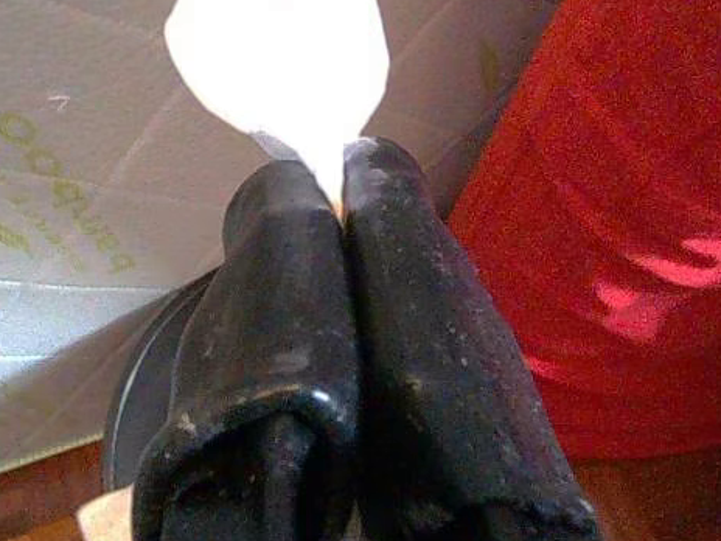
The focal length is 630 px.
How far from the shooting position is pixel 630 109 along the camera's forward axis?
0.823 feet

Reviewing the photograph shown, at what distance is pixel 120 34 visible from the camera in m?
0.240

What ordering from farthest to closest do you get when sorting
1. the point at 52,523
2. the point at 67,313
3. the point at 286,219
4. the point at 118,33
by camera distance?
the point at 52,523, the point at 67,313, the point at 118,33, the point at 286,219

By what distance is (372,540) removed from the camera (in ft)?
0.213

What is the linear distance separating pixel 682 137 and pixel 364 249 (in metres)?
0.217

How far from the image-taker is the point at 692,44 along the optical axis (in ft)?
0.712

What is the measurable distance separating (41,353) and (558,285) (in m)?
0.372

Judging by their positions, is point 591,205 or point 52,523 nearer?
point 591,205

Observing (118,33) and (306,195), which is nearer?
(306,195)

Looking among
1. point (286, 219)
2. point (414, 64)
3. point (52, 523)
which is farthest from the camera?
point (52, 523)

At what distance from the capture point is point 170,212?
0.369 meters

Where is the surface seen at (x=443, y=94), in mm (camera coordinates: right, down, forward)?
(49, -104, 370)

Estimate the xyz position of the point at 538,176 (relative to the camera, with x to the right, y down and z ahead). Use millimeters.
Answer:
(88, -47, 317)

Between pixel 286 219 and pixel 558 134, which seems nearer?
pixel 286 219

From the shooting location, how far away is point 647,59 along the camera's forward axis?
23.3cm

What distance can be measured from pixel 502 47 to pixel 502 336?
0.322m

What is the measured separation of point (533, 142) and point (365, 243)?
258 millimetres

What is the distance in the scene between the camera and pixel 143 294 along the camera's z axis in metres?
0.449

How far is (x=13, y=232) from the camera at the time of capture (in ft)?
1.066

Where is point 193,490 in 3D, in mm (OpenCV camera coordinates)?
(-16, 21, 61)

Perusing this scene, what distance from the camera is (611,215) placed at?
29.5cm

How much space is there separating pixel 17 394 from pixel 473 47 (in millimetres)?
450
